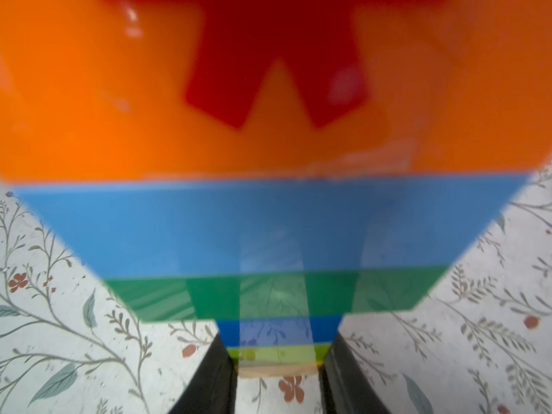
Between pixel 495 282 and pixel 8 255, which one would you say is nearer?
pixel 495 282

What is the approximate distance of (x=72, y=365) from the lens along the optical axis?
17.7cm

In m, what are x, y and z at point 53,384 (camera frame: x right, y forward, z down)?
(-0.163, 0.174, 0.121)

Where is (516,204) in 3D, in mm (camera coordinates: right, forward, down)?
(212, 201, -2)

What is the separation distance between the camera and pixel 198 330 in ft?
0.591

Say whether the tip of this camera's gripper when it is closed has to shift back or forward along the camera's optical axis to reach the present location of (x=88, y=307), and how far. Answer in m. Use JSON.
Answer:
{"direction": "forward", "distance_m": 0.097}

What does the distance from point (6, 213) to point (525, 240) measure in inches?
18.88

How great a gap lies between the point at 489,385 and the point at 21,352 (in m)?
0.342

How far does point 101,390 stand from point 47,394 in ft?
0.132

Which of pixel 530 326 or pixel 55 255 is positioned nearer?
pixel 530 326

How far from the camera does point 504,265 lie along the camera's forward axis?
0.183 metres

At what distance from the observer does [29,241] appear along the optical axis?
22.0 cm

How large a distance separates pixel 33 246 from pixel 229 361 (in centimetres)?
25.4

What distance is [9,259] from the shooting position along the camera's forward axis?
0.215 metres

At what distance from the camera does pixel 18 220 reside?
230 mm

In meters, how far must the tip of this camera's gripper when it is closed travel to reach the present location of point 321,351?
0.022

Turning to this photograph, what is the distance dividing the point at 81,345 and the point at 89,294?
0.117 ft

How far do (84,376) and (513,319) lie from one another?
0.318m

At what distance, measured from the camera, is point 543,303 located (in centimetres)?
17.1

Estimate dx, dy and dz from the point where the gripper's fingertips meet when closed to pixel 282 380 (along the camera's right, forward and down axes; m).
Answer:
(0.003, 0.068, 0.064)

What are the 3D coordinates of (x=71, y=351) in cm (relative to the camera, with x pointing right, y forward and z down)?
(-15.7, 18.1, 10.3)

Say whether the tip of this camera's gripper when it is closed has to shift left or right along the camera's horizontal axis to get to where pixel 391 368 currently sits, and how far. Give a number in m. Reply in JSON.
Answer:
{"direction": "right", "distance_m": 0.079}

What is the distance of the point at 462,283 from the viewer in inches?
7.10

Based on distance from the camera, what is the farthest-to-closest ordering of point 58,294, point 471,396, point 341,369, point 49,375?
1. point 58,294
2. point 49,375
3. point 471,396
4. point 341,369

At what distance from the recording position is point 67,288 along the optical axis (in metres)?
0.200

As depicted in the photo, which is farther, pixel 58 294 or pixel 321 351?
pixel 58 294

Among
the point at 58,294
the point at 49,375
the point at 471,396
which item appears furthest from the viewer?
the point at 58,294
